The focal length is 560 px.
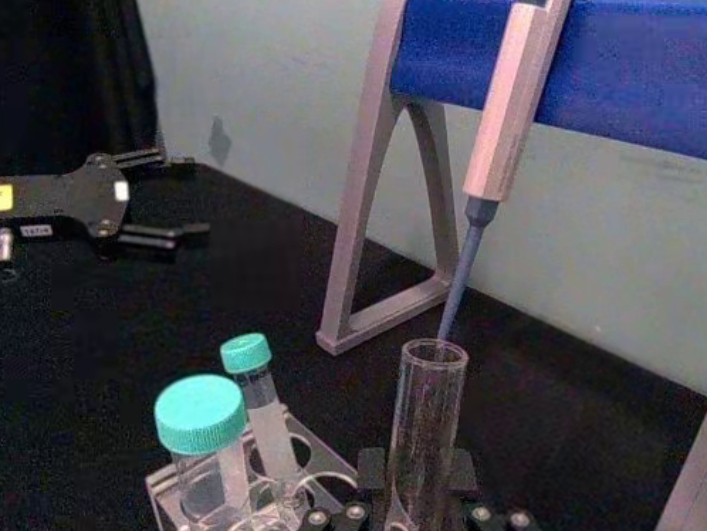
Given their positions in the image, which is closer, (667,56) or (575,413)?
(667,56)

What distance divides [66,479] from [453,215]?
36.3cm

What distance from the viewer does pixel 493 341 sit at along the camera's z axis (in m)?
0.477

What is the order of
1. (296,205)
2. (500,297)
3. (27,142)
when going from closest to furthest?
(500,297), (296,205), (27,142)

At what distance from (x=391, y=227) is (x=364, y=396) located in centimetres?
26.5

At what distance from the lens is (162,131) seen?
104.1 centimetres

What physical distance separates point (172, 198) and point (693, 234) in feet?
2.172

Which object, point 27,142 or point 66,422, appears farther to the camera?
point 27,142

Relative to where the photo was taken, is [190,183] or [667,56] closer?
[667,56]

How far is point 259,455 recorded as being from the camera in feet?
0.903

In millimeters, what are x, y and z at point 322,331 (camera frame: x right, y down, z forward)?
(-25, 56, 471)

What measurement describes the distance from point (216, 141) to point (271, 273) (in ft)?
1.256

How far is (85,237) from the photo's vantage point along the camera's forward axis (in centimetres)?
39.3

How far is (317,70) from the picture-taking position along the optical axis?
657 mm

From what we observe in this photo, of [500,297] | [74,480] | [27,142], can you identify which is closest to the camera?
[74,480]

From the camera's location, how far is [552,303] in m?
0.498

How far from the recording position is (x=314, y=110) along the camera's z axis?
0.684m

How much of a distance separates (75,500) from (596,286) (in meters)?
0.412

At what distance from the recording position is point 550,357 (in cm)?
45.5

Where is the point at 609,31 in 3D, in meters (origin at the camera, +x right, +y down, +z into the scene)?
(0.131, -0.119, 0.281)

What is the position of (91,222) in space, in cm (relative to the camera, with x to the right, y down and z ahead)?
(-17.7, -2.9, 39.0)

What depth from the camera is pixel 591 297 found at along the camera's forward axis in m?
0.466

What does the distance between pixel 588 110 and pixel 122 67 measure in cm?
87.5
